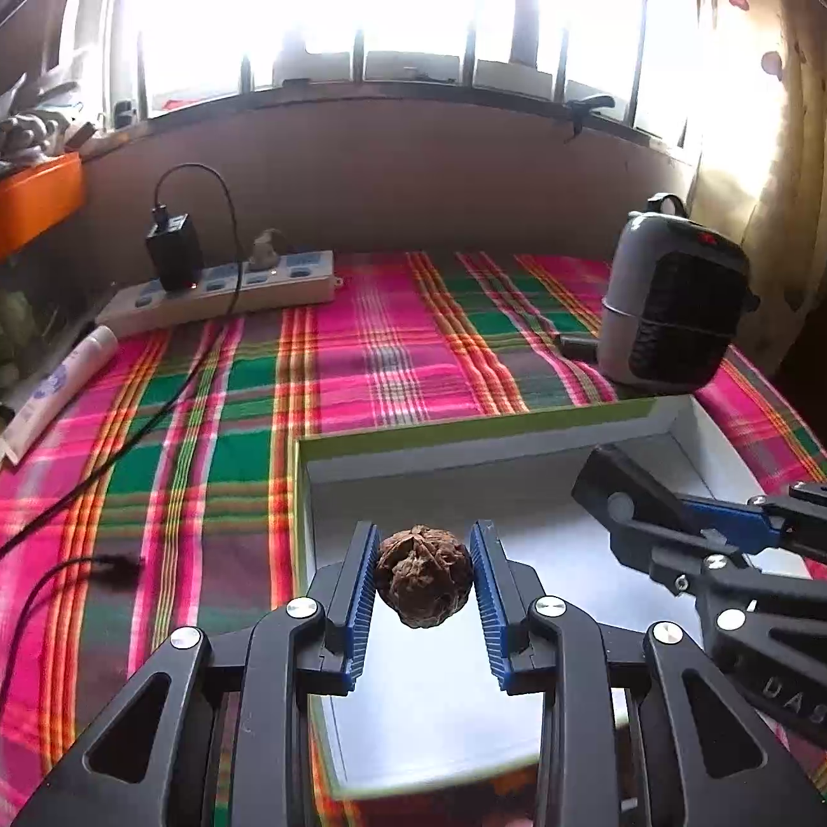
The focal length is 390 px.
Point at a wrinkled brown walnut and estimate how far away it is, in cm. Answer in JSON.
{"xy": [422, 583], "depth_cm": 9.5}
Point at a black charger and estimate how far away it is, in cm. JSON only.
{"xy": [173, 245], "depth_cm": 26.9}
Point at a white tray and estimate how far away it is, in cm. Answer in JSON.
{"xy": [556, 438], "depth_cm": 20.8}
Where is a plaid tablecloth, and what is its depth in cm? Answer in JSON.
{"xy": [399, 343], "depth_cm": 29.2}
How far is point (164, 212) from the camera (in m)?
0.256
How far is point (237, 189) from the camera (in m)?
0.370
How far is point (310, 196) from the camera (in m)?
0.402
